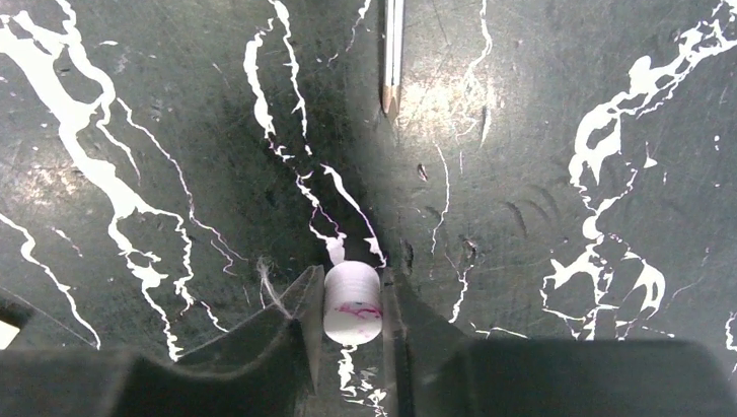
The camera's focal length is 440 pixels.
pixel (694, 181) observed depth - 151mm
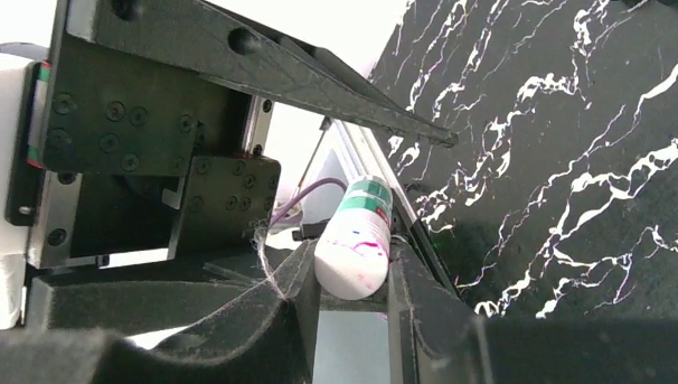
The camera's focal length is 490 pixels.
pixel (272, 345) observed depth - 79mm
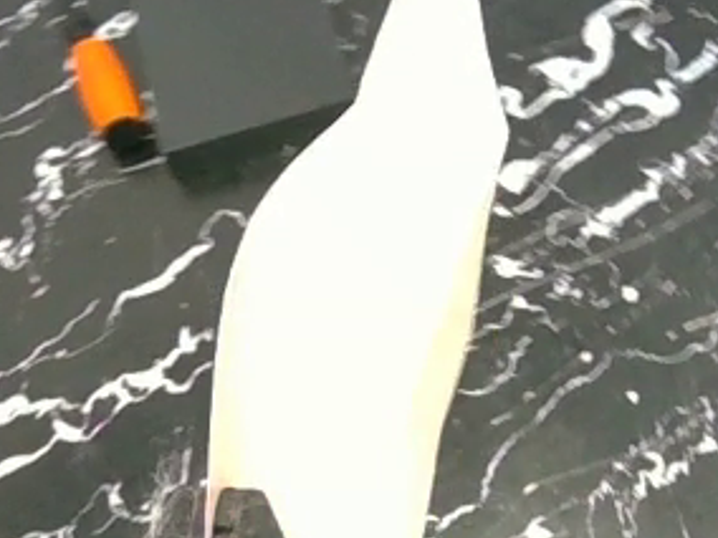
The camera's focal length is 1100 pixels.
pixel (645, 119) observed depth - 546mm
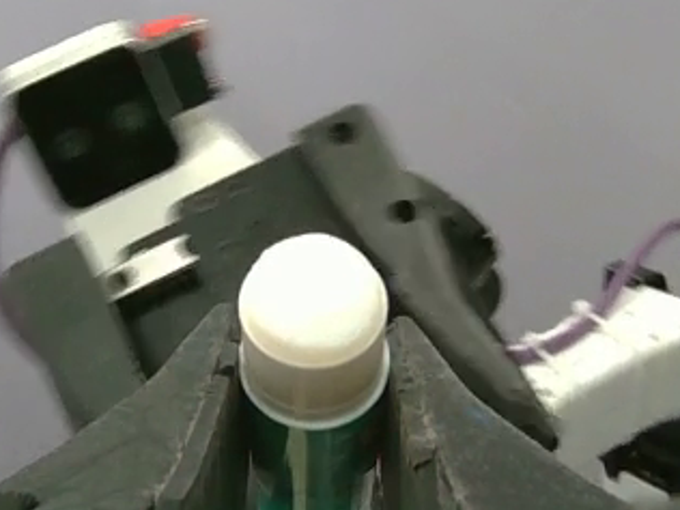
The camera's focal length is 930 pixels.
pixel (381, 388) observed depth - 119mm
